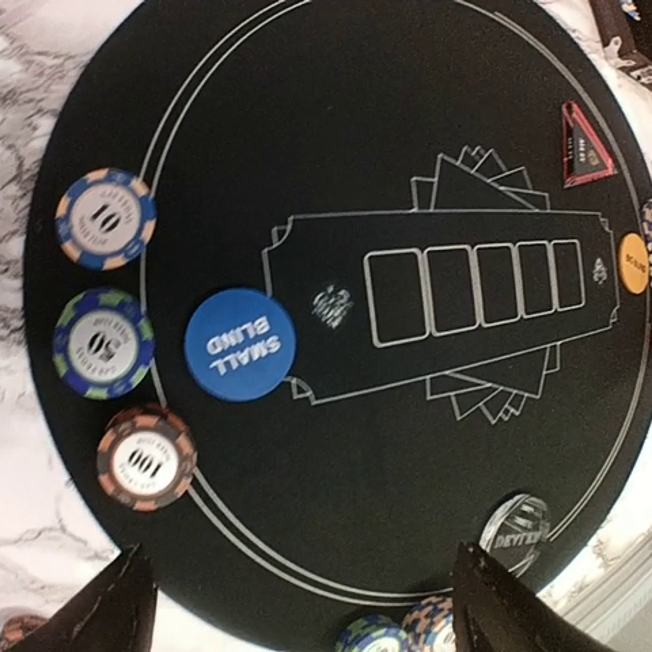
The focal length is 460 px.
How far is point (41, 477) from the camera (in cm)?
17.4
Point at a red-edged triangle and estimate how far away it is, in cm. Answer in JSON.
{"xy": [590, 163], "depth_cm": 27.2}
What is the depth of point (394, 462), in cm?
23.0
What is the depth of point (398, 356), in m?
0.227
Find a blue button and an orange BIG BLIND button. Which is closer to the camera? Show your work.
Blue button: at (239, 342), depth ≈ 19.6 cm
Orange BIG BLIND button: at (635, 272), depth ≈ 29.9 cm
Compare the depths: 19.6 < 29.9
Closer to the camera: blue button
